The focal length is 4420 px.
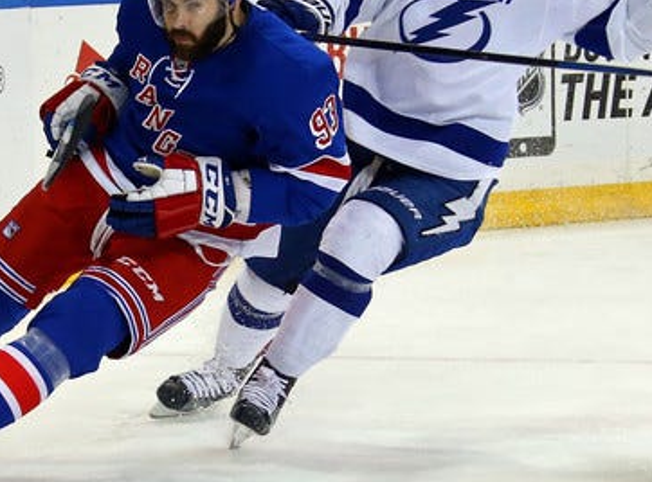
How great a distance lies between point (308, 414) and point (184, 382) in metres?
0.29

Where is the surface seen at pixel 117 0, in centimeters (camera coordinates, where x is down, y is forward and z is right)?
(-69, 1263, -59)

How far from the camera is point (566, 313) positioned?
11190 millimetres

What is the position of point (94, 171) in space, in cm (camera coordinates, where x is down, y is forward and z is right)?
(-11, 733, -38)

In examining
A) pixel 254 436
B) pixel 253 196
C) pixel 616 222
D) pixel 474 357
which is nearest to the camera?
pixel 253 196

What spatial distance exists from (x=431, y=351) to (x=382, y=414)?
1.42 metres

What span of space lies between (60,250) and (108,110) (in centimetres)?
27

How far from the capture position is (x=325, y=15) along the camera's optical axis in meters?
7.80

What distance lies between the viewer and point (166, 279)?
23.1ft

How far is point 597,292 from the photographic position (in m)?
11.9

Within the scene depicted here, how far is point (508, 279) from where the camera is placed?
12297 millimetres

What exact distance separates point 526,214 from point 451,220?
6.48m

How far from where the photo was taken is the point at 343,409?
8872 millimetres

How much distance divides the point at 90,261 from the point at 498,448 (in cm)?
105

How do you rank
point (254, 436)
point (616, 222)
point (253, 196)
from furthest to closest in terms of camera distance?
point (616, 222) > point (254, 436) > point (253, 196)

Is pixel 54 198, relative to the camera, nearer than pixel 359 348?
Yes

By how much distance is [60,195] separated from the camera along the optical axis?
7269 millimetres

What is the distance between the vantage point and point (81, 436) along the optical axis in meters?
8.27

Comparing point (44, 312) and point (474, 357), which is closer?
point (44, 312)

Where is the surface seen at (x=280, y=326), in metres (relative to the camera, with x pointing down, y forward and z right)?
(0.16, 8.24, -0.09)

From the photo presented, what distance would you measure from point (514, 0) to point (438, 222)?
1.83ft

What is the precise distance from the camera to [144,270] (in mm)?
7022

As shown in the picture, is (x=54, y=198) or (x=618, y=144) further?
(x=618, y=144)
